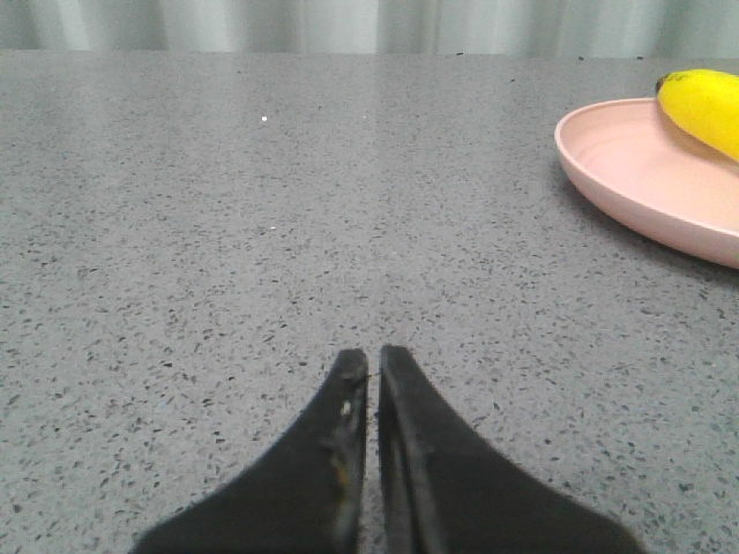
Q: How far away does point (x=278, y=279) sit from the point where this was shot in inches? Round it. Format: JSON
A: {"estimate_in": 10}
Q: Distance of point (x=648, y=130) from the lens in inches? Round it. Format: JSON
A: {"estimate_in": 15}
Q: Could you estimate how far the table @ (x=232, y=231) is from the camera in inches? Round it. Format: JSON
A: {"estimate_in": 11}
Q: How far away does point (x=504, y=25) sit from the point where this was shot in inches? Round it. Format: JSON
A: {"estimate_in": 24}
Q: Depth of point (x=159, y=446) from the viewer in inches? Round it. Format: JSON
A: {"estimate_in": 7}
